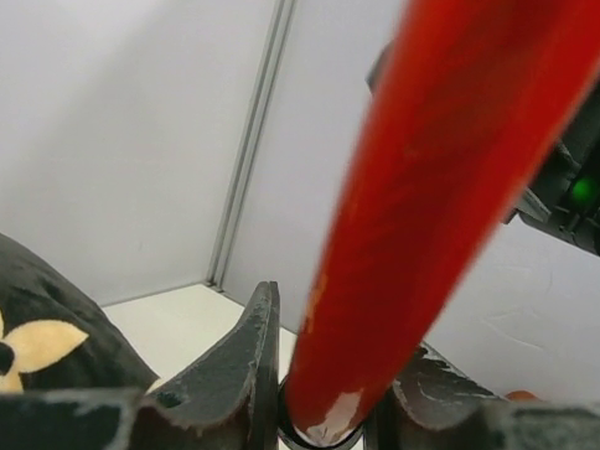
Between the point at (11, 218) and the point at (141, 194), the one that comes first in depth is the point at (11, 218).
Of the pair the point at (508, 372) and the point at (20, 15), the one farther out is the point at (508, 372).
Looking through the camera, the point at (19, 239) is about 29.9 inches away.
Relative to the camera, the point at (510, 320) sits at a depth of 33.7 inches.
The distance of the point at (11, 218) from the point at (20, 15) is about 10.3 inches.
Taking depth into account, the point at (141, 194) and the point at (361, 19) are 19.4 inches apart.
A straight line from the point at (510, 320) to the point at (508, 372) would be 3.5 inches long.
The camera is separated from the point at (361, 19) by 37.7 inches.
